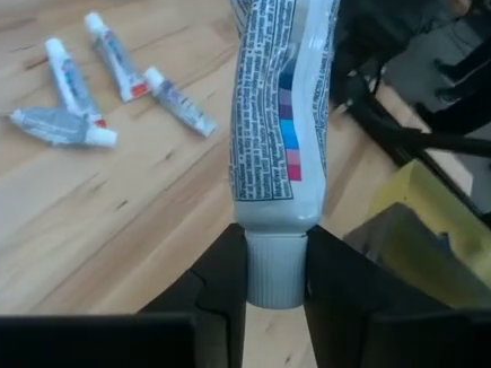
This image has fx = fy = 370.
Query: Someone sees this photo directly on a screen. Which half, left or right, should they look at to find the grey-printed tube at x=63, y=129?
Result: left
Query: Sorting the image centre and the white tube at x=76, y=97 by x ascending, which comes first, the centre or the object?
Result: the object
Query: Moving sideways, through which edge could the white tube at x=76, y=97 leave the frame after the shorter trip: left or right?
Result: left
